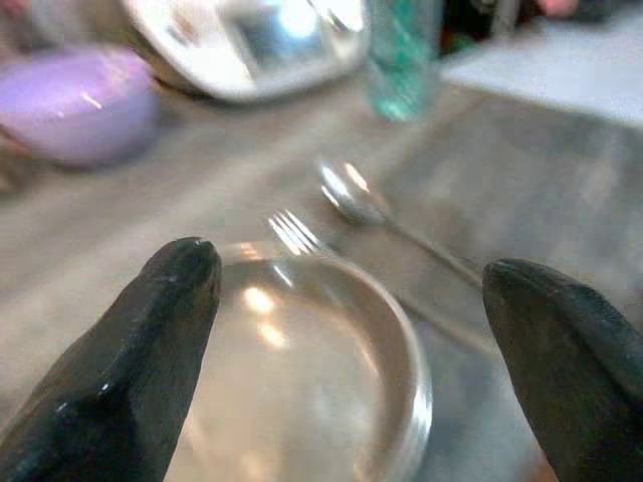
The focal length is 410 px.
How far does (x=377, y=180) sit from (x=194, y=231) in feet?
0.505

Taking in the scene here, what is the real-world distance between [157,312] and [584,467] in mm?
75

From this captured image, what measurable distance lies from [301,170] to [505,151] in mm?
186

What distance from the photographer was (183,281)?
0.253 ft

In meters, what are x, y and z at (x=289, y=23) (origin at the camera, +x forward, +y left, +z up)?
(0.484, 0.040, 0.255)

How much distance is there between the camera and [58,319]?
25.1 cm

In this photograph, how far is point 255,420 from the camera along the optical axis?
0.192m

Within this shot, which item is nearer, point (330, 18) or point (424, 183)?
point (424, 183)

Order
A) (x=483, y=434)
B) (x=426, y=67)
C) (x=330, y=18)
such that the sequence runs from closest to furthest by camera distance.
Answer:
1. (x=483, y=434)
2. (x=426, y=67)
3. (x=330, y=18)

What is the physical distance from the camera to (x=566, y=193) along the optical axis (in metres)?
0.312

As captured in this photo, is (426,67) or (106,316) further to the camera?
(426,67)

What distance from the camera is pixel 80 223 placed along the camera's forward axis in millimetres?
325

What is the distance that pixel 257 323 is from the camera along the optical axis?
23.0cm

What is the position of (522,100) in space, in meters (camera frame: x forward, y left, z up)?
(0.446, -0.222, 0.150)

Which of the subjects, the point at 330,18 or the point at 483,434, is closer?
the point at 483,434

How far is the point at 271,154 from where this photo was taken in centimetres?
39.0

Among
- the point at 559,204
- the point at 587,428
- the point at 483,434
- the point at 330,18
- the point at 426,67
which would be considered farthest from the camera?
the point at 330,18

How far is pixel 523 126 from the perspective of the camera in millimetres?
401

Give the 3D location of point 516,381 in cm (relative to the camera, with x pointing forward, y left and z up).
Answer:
(8.7, -4.2, -3.2)

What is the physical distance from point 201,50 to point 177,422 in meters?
0.449

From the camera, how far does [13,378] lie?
0.222 m

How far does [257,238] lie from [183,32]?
28.3 cm

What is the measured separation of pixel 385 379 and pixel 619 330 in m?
0.136
